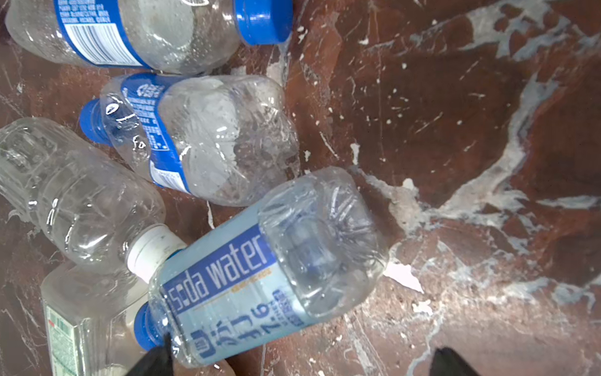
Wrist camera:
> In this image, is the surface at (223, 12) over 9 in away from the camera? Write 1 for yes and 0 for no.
0
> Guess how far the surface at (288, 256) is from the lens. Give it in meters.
0.126 m.
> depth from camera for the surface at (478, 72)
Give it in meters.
0.135 m.
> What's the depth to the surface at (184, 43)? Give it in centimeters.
15.4 cm.
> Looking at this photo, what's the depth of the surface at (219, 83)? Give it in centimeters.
14.8 cm.
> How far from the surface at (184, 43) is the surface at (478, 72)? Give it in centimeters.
13.0 cm.
